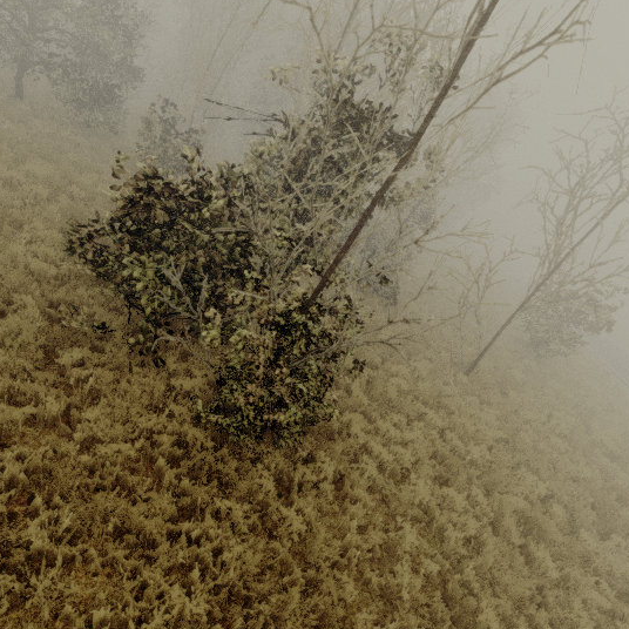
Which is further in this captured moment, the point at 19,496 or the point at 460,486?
the point at 460,486

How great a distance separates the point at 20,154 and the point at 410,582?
17.0 m

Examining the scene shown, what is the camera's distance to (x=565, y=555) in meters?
7.72

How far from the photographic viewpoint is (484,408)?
1217 centimetres

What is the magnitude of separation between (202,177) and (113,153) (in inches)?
536

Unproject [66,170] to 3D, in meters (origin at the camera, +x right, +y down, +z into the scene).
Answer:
(-8.63, -4.96, 12.85)

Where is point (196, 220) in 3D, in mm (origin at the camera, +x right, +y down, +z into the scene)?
(-2167, -1711, 6843)

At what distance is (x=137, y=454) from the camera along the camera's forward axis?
5.38 metres

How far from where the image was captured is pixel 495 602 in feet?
19.3

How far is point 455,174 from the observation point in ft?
47.1

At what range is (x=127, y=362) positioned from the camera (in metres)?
6.72

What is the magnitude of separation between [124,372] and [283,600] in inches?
174

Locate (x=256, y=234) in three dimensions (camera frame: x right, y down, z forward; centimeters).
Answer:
(-69, -93, 439)

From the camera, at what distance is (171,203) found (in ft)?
19.6

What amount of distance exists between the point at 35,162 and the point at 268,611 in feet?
47.8

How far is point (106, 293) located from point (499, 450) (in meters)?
10.8

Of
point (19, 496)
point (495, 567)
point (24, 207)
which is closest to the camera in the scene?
point (19, 496)

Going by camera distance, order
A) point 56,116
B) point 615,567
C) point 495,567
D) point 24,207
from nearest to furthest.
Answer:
point 495,567
point 615,567
point 24,207
point 56,116

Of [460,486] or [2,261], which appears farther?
[460,486]

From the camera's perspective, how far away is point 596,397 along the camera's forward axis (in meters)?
18.6

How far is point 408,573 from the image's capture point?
5820 millimetres

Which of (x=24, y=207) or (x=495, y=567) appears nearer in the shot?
(x=495, y=567)
